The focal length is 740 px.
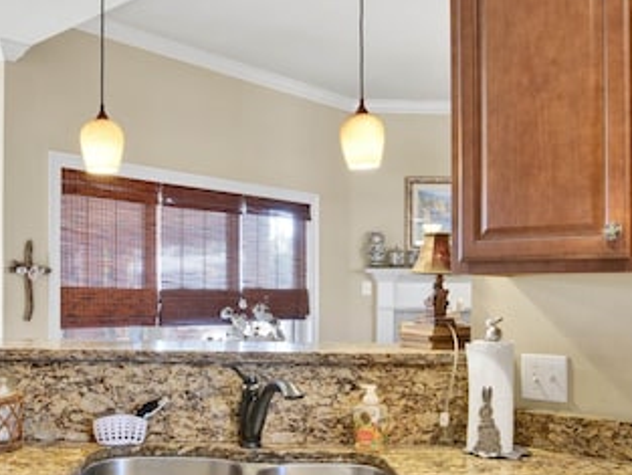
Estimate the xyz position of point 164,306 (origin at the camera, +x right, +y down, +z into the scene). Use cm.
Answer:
(-99, 45, 473)

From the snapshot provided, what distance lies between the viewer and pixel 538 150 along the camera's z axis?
5.27 feet

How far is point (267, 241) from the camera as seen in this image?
554 centimetres

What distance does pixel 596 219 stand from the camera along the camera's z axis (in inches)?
60.4

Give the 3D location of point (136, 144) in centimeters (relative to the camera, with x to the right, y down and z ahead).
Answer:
(-112, -58, 457)

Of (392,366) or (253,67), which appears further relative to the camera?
(253,67)

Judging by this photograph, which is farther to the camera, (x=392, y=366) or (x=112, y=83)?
(x=112, y=83)

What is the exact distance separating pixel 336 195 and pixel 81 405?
4.36m

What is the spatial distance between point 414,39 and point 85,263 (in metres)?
2.45

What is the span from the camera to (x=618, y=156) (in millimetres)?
1513

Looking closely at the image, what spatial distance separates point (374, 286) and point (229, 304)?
4.84ft

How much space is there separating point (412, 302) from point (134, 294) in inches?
97.6

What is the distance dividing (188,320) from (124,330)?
523mm

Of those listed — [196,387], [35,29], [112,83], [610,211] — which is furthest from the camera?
[112,83]

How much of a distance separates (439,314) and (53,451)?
1082 millimetres

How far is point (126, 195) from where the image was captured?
14.8 ft

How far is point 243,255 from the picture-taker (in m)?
5.34

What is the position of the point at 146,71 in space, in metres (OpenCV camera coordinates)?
(-1.07, -1.03, 4.63)

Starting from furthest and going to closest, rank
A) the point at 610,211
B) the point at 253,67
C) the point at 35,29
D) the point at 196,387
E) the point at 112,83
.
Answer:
1. the point at 253,67
2. the point at 112,83
3. the point at 35,29
4. the point at 196,387
5. the point at 610,211

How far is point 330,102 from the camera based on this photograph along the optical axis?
602 cm

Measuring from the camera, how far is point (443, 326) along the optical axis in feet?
6.73

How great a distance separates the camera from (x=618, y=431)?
1.75 meters
